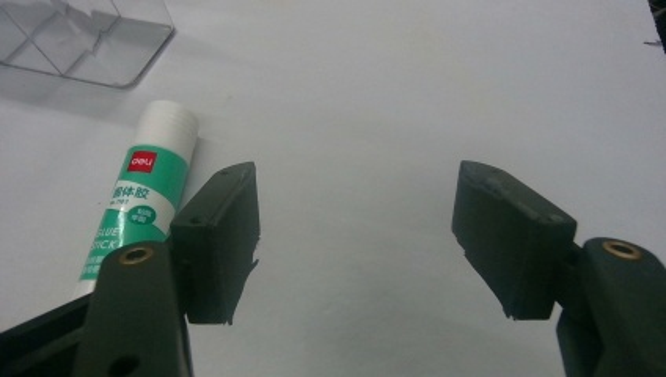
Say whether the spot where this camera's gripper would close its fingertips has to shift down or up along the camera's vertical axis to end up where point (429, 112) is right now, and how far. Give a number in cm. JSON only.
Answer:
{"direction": "up", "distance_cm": 4.7}

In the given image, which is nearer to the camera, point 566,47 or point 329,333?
point 329,333

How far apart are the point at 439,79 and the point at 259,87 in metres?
0.103

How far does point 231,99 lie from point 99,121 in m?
0.071

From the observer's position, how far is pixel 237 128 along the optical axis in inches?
7.03

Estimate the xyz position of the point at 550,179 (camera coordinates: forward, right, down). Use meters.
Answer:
(0.162, 0.104, -0.004)

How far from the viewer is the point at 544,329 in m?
0.129

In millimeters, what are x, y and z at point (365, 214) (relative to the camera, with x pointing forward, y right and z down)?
(154, 15, 12)

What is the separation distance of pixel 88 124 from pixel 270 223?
117 mm

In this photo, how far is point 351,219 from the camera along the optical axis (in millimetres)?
152

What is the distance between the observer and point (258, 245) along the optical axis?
0.146 metres

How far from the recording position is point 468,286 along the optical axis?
0.138 metres

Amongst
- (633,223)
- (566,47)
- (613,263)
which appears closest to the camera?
(613,263)

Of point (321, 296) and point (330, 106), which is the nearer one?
point (321, 296)

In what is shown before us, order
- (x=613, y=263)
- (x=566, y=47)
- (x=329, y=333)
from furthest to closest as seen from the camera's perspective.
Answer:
(x=566, y=47)
(x=329, y=333)
(x=613, y=263)

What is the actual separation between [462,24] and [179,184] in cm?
19.7

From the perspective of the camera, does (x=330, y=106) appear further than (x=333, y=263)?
Yes

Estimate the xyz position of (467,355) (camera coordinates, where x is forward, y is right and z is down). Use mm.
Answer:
(125, 50, 62)

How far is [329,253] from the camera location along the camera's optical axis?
5.69 inches

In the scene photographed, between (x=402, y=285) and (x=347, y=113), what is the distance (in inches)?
3.67

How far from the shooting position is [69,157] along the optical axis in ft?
0.557

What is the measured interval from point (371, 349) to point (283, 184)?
80mm

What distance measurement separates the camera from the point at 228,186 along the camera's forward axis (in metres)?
0.086

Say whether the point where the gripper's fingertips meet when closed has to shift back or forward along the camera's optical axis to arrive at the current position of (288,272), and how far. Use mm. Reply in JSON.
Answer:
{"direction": "forward", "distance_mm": 28}

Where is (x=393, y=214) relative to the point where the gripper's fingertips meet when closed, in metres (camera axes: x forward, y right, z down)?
(0.041, 0.019, 0.005)

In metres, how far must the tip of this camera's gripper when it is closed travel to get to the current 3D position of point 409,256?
0.045

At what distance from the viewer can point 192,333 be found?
0.423 ft
